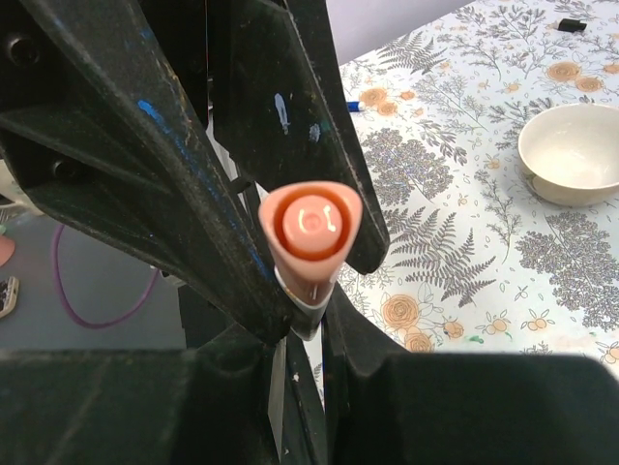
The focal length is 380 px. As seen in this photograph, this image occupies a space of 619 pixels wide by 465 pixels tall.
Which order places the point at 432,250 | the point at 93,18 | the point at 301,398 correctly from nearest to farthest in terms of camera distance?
1. the point at 93,18
2. the point at 301,398
3. the point at 432,250

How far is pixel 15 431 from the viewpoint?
0.102 ft

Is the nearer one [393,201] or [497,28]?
[393,201]

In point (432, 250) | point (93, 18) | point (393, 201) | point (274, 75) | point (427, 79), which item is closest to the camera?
point (93, 18)

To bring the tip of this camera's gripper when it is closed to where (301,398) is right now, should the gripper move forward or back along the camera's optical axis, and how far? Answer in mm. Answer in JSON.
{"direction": "forward", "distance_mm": 252}

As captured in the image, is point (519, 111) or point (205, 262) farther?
point (519, 111)

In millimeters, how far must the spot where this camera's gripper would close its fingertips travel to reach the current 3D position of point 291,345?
308

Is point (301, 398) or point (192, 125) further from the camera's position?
point (301, 398)

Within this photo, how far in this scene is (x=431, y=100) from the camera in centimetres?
56.8

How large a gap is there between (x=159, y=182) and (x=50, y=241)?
0.751 meters

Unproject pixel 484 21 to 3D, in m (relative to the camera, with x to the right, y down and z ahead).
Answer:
(0.290, -0.358, 0.626)

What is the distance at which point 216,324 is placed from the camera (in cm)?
48.0

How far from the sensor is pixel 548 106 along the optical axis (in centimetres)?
49.5

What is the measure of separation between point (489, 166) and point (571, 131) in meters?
0.091

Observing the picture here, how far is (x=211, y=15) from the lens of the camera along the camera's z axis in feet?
0.358

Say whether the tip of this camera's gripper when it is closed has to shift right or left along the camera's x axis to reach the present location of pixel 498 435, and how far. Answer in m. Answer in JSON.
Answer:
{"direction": "right", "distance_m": 0.017}

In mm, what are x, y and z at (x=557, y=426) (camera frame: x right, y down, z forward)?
(20, 16, 31)

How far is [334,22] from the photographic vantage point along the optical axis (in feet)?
2.162

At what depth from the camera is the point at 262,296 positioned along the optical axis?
0.256ft

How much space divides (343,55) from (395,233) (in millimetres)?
413

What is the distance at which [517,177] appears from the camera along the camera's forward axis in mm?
455

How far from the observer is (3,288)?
63.7cm

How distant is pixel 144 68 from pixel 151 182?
0.023 metres

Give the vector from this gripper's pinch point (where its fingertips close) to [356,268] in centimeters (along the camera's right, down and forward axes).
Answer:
(1.4, -1.0, -4.3)

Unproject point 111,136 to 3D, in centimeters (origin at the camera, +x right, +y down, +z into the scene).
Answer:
(-4.5, -2.3, 8.5)

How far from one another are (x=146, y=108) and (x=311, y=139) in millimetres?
43

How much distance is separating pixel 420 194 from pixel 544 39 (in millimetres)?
328
